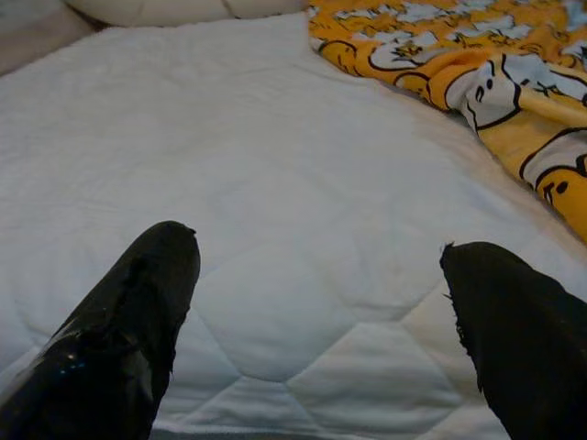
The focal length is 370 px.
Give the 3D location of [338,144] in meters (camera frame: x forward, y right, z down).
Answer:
(0.472, 0.058, -0.092)

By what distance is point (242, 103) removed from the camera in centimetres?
60.8

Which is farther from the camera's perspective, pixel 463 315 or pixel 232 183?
pixel 232 183

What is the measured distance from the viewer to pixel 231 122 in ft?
1.816

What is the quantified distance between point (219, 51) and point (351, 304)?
745 millimetres

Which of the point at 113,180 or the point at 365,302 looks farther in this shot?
the point at 113,180

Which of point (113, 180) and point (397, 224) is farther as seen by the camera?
point (113, 180)

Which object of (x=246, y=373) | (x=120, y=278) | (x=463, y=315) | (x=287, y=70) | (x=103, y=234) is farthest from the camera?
(x=287, y=70)

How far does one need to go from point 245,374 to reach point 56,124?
53.1 cm

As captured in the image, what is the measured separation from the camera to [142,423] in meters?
0.067

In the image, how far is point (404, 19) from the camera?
0.922m

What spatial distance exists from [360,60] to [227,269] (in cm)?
48.9

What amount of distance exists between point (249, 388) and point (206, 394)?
0.037 metres

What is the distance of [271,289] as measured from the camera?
1.029ft

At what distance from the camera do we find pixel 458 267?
0.097 m

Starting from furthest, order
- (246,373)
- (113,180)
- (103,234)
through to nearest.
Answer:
(113,180), (103,234), (246,373)

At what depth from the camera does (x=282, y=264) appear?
0.328 metres

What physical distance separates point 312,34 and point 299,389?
0.798 metres

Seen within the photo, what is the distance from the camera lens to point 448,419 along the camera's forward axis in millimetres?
290

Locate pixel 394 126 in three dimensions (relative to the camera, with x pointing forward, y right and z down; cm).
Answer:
(49.5, 13.5, -11.9)

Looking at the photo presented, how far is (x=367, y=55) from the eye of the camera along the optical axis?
64.9 cm

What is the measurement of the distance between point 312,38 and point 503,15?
46.4cm

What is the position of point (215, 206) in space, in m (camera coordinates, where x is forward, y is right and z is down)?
(0.395, -0.081, -0.011)
